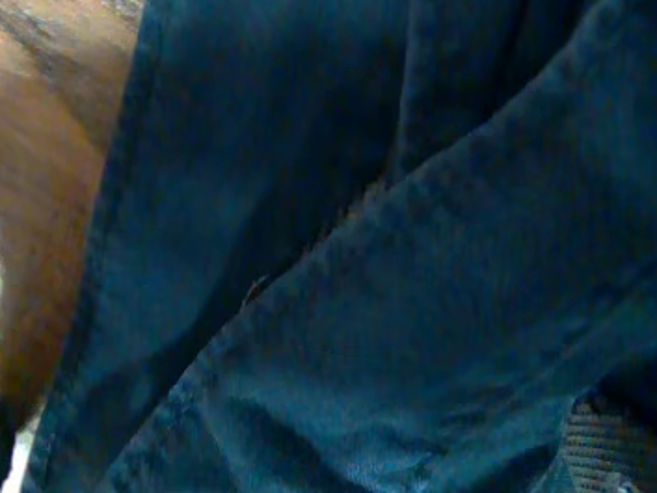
Lining the jaws up with the cloth seen at column 561, row 51 requires a translation of one inch right and two inches up.
